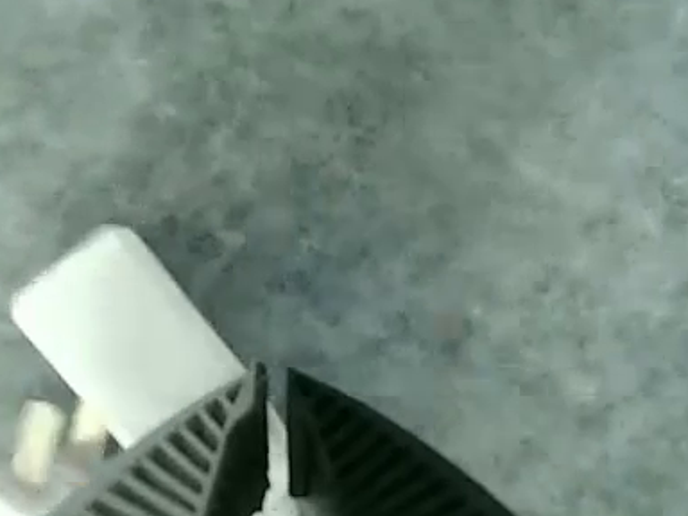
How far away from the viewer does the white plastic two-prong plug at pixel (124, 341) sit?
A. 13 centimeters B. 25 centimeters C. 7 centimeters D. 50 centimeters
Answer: A. 13 centimeters
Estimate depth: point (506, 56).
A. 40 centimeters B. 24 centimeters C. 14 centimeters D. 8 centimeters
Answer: C. 14 centimeters
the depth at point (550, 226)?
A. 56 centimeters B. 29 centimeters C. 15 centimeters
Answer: C. 15 centimeters
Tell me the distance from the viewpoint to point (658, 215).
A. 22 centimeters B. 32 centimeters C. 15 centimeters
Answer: C. 15 centimeters
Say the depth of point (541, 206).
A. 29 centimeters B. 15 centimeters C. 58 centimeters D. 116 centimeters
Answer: B. 15 centimeters
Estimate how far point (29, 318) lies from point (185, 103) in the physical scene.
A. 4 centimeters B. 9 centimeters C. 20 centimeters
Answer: A. 4 centimeters
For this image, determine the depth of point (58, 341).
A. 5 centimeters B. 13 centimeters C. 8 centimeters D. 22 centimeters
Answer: B. 13 centimeters
